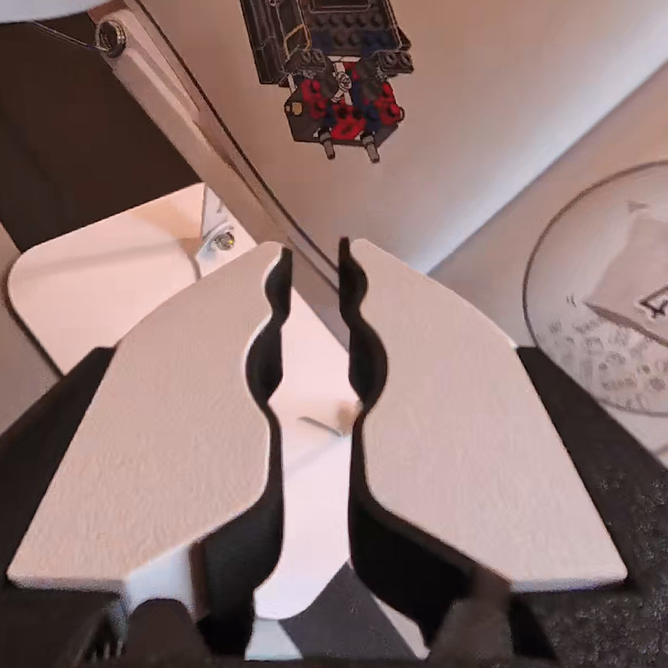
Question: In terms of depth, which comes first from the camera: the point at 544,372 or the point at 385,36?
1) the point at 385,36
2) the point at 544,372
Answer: 2)

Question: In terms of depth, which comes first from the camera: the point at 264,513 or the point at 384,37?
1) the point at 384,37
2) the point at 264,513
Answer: 2)

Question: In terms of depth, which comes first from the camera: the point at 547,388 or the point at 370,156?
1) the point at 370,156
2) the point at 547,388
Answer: 2)

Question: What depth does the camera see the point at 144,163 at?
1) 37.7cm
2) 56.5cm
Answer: 1)

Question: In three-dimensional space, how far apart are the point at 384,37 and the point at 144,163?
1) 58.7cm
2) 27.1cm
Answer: 2)

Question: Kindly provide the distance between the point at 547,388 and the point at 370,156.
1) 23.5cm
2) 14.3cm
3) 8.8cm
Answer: 3)

